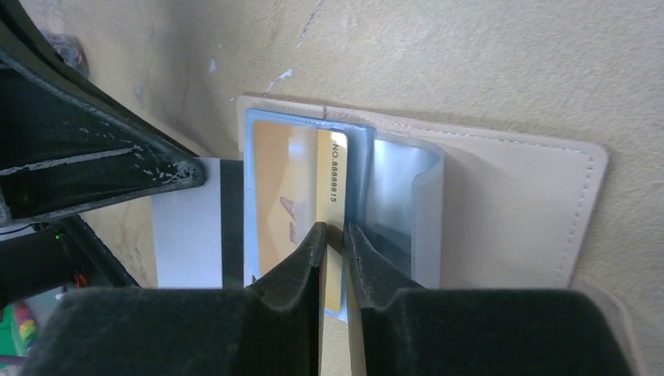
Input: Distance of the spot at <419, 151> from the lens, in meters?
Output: 0.127 m.
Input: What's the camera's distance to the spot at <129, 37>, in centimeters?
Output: 22.6 cm.
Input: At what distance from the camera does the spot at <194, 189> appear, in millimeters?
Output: 188 mm.
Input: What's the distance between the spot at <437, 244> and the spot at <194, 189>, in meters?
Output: 0.133 m.
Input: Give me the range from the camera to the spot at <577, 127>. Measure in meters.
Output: 0.102 m.
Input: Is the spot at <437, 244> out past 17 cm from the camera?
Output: No.
